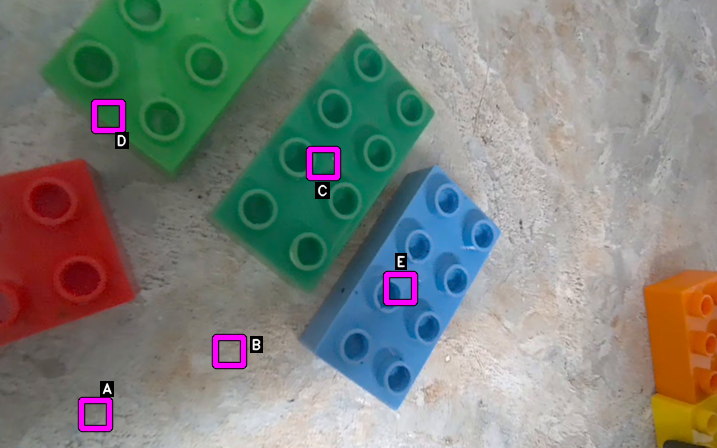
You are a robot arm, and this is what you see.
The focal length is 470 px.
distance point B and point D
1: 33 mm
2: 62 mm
2: 62 mm
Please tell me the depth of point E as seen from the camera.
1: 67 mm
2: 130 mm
2: 130 mm
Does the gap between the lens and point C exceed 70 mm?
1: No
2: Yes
2: Yes
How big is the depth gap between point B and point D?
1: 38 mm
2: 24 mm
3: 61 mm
2: 24 mm
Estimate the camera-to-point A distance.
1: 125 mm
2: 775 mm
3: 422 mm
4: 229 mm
1: 125 mm
